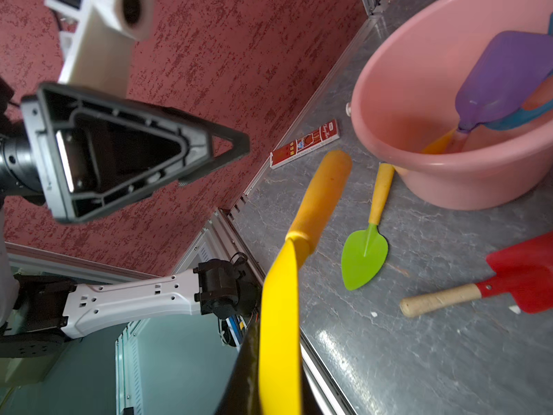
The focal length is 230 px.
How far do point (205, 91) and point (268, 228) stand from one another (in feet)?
1.135

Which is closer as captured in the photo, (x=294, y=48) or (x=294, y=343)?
(x=294, y=343)

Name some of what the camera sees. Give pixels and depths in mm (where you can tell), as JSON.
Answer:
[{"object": "flat red packet", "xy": [305, 143], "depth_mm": 573}, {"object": "red scoop", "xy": [549, 268]}]

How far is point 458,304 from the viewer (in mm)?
318

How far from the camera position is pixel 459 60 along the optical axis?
0.326m

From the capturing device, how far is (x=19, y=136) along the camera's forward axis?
0.497ft

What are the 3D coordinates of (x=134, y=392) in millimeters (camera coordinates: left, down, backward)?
(399, 483, -642)

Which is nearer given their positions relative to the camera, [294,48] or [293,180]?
[293,180]

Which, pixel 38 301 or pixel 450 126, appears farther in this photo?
pixel 450 126

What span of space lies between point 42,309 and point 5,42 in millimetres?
408

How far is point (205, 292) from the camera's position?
0.391m

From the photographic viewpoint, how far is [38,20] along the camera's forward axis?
1.200 feet

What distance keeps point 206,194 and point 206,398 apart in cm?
46.2

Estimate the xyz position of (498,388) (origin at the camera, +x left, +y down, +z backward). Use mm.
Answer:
(-245, 187, -273)

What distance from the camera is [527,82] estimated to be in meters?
0.255

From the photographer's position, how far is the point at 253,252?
0.568 m

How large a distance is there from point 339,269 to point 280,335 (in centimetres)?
37.8

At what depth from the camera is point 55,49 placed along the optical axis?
1.281 feet
